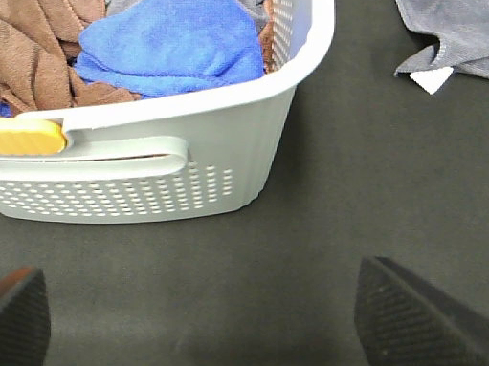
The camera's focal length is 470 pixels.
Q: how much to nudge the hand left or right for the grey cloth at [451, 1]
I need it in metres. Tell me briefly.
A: About 0.236 m to the right.
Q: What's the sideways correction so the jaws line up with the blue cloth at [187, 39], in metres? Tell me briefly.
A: Maybe 0.004 m to the left.
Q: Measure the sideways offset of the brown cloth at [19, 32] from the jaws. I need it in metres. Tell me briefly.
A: Looks like 0.132 m to the left.
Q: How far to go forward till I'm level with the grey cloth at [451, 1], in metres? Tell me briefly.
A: 0.355 m forward.
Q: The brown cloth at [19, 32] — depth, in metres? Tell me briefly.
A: Somewhere near 0.365 m.
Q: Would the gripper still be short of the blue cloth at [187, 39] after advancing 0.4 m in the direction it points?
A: no
